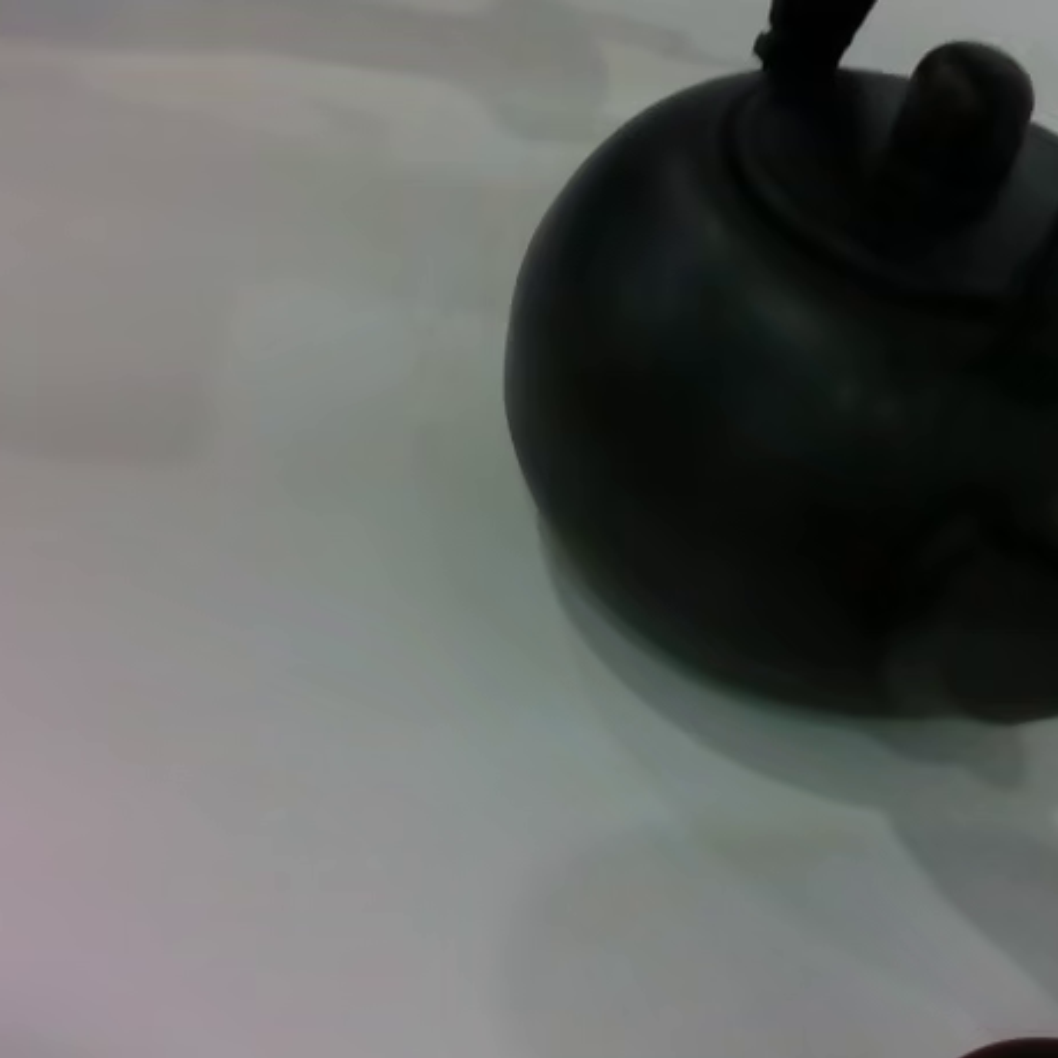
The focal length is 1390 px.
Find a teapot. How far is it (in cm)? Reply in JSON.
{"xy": [870, 367], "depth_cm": 19.5}
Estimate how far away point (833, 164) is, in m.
0.21
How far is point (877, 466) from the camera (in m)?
0.20
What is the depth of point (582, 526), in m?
0.22
